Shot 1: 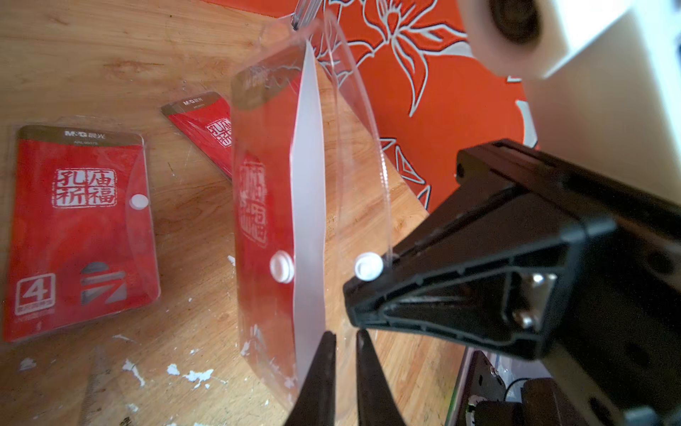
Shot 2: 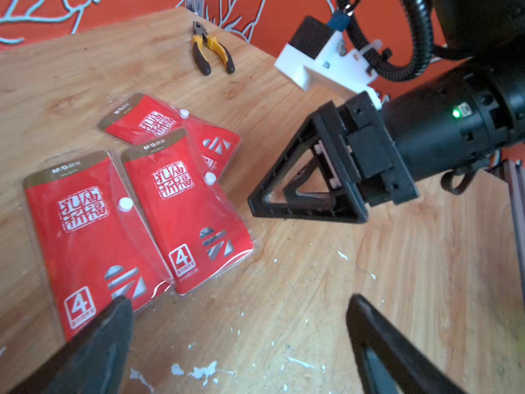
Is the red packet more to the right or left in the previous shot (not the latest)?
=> left
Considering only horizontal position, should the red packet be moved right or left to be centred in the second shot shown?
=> right
